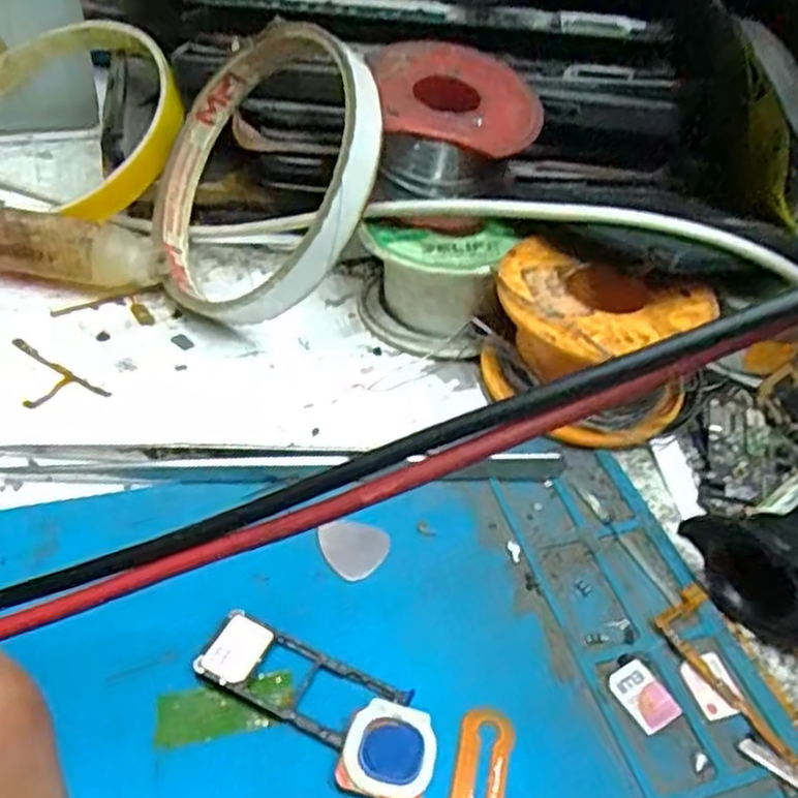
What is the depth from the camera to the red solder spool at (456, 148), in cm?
22.1
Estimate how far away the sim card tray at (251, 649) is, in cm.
14.8
